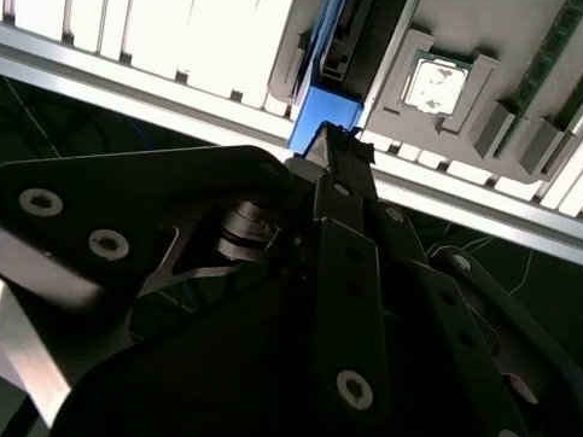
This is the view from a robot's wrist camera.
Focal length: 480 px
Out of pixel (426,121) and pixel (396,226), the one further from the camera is pixel (426,121).
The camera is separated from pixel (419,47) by 0.290 m.
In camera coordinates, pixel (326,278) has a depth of 0.086 m.
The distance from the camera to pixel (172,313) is 1.519 m.
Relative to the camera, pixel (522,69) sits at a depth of 0.303 m.
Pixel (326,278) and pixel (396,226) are 0.044 m apart.
